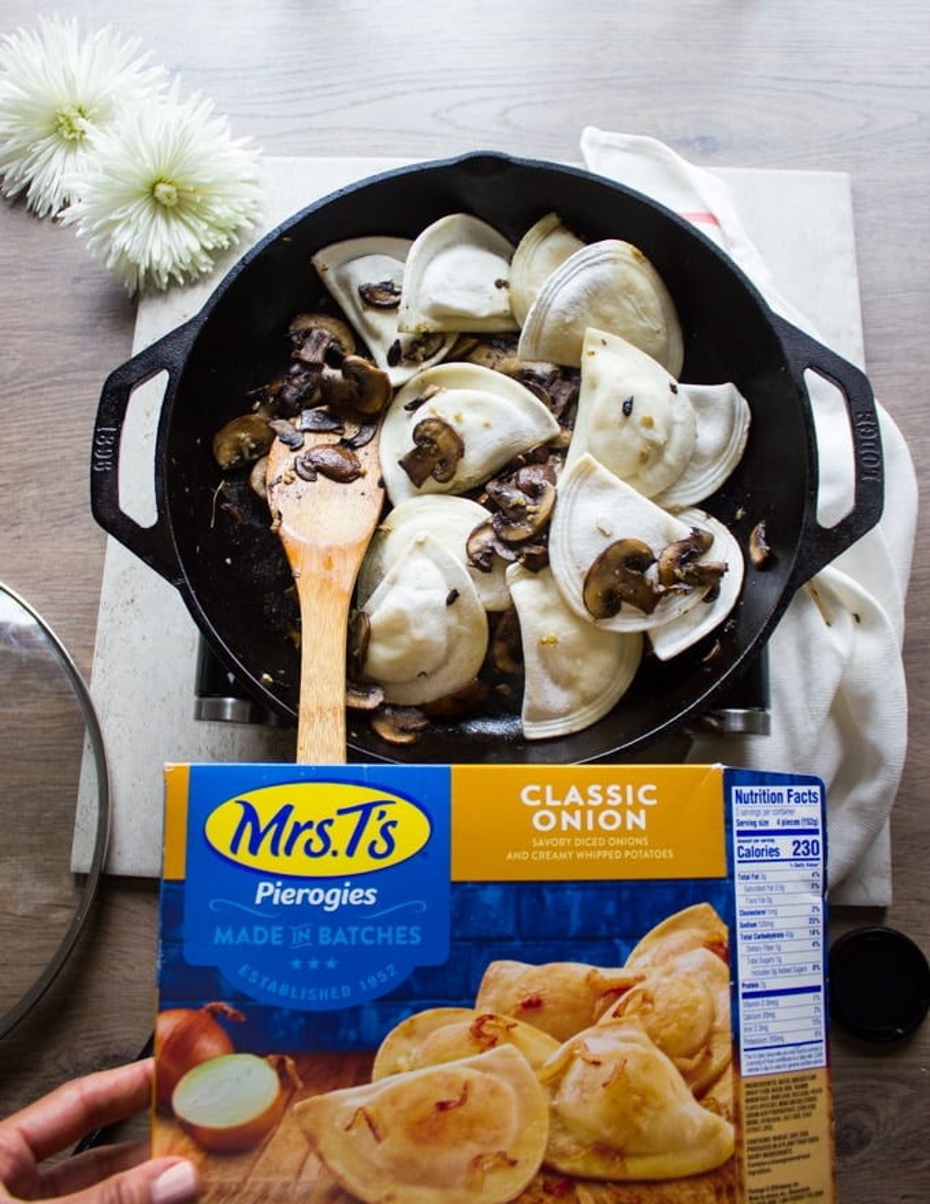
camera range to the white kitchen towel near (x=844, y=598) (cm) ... 80.6
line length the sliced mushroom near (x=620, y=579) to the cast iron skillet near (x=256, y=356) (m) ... 0.232
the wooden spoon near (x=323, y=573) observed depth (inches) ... 30.0
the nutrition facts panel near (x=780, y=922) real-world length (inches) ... 4.2
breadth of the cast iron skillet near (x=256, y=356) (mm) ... 298
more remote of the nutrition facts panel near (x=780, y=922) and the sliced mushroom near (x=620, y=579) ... sliced mushroom
